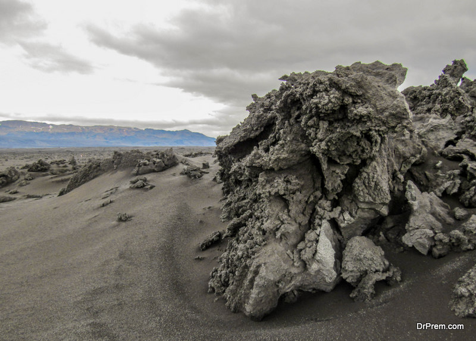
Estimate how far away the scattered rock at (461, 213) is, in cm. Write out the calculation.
Endpoints: (453, 213), (468, 213)
Physical span ≈ 29.3 cm
Span in the image = 468 - 453 = 15 px
Focal length ≈ 220 px
Distance = focal length · physical span / span in the image = 220 · 29.3 / 15 = 429.7 cm
